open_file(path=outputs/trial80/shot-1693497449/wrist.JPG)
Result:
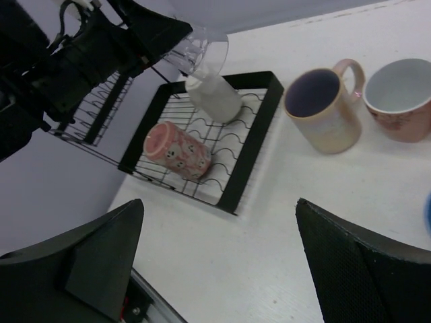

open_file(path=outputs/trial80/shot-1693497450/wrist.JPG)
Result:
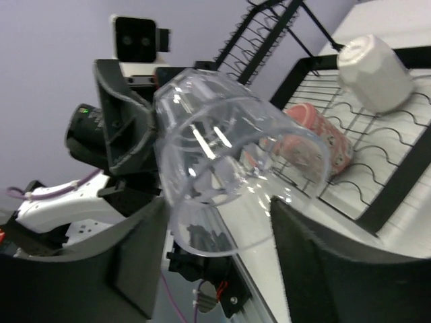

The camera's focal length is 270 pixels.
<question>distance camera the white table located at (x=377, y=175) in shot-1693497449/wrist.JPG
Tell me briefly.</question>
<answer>It's roughly 383 millimeters from the lens.</answer>
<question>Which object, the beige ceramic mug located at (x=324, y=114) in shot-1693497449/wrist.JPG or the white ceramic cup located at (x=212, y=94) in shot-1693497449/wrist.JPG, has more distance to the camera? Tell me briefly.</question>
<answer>It's the white ceramic cup.</answer>
